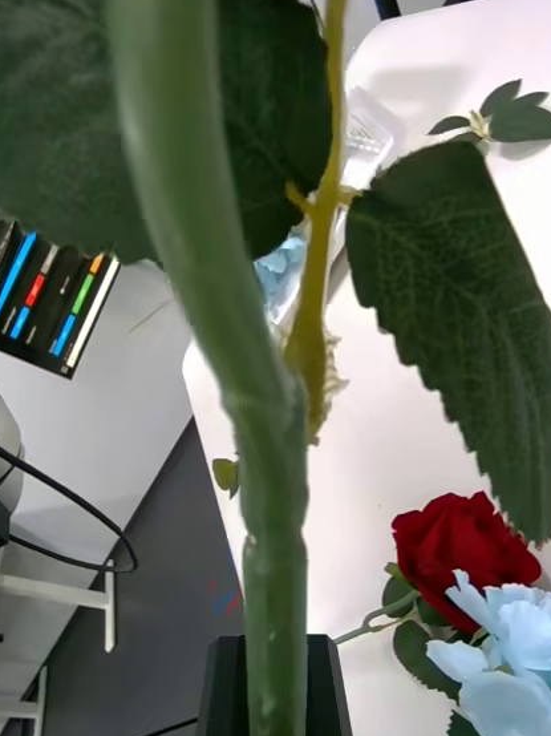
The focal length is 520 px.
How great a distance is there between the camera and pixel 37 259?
6.004 ft

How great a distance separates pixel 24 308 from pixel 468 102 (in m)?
1.652

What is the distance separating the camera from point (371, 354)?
1.902 feet

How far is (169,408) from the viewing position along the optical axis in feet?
9.521

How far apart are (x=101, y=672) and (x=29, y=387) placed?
5.306 ft

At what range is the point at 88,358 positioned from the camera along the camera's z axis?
8.550 feet

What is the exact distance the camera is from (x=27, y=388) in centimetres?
255.6

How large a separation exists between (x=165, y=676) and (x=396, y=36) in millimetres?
2407

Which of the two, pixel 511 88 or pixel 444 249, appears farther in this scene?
pixel 511 88

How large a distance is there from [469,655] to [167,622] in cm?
243.1

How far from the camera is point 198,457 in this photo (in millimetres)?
2755

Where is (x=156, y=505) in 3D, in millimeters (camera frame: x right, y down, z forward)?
(-699, 806, 3004)

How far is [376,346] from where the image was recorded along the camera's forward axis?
57.9 centimetres

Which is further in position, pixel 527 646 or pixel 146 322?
pixel 146 322

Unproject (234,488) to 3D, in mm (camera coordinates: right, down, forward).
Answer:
(-57, 166, 713)

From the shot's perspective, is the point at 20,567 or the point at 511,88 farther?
the point at 20,567

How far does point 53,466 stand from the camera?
2804 millimetres

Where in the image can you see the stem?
(271, 496)
